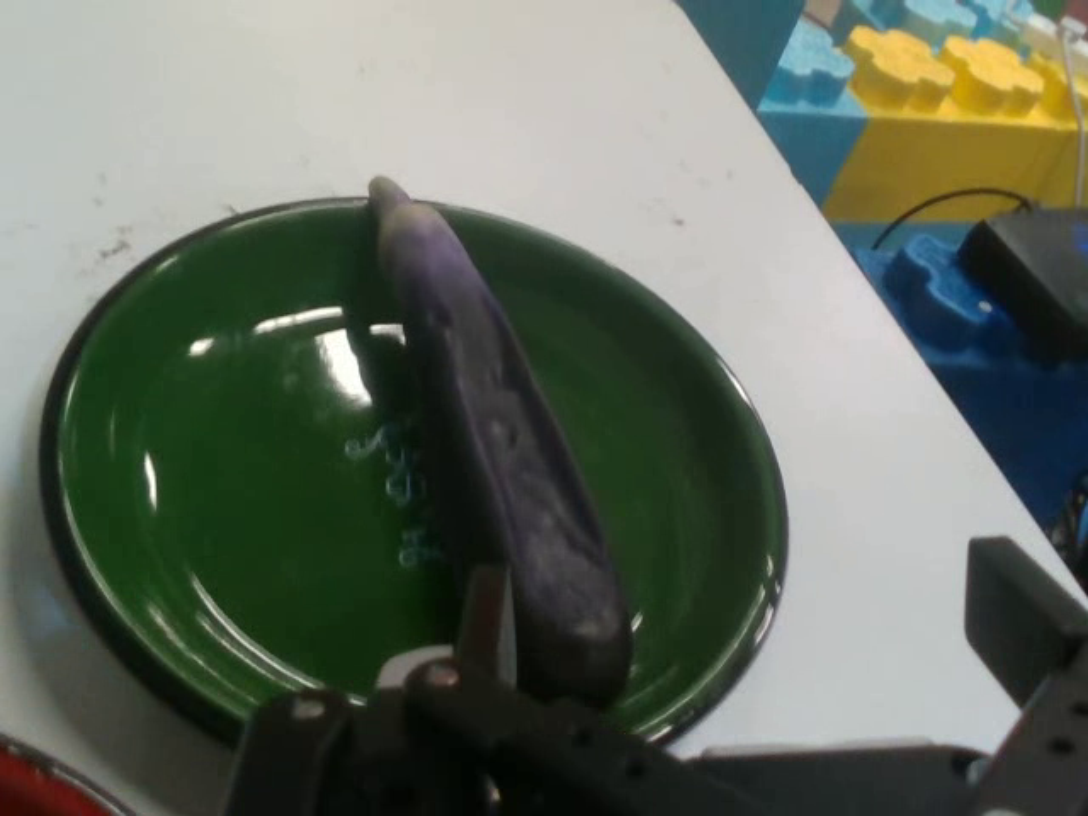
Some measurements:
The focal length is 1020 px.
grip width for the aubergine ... 4.4 centimeters
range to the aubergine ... 29.2 centimeters
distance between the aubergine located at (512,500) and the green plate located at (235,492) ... 8.6 centimeters
